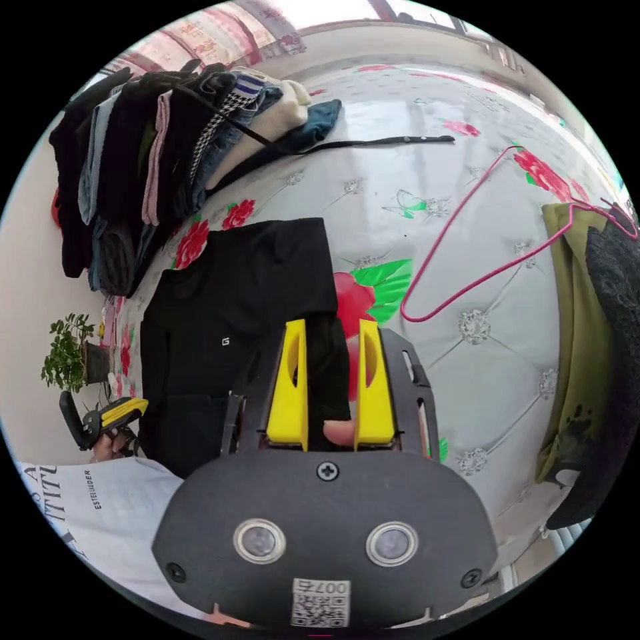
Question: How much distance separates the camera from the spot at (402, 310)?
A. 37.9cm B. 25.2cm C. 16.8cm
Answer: C

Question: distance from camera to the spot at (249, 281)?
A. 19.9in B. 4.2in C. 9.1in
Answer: C

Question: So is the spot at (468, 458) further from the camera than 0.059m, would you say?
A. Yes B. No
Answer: A

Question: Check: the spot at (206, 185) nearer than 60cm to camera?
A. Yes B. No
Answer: A

